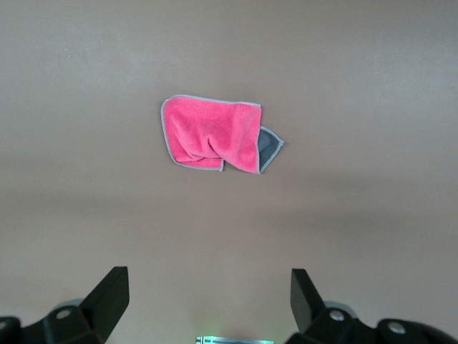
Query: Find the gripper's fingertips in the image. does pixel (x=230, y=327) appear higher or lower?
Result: Lower
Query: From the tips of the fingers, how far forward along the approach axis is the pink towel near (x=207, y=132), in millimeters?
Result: 400 mm
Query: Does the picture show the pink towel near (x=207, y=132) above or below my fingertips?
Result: Above
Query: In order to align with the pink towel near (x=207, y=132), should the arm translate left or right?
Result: Left
